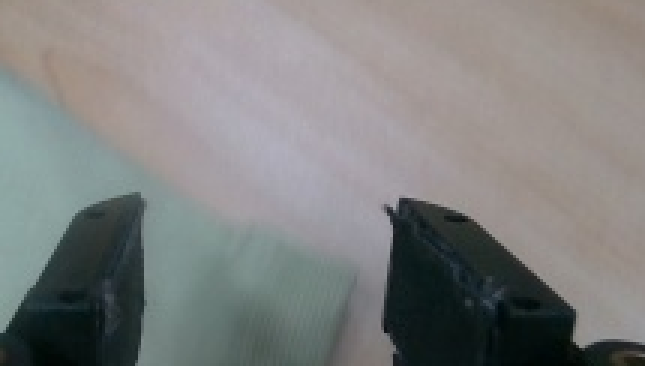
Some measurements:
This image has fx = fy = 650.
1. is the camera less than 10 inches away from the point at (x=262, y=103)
Yes
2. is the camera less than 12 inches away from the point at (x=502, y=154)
Yes
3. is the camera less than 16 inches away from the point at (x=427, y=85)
Yes
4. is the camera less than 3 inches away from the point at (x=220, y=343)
No
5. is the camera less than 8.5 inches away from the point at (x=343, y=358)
Yes
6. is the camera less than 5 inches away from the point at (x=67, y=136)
No
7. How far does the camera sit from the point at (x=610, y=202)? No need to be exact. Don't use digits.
Seven inches
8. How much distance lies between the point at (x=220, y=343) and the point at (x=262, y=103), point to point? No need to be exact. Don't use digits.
Three inches
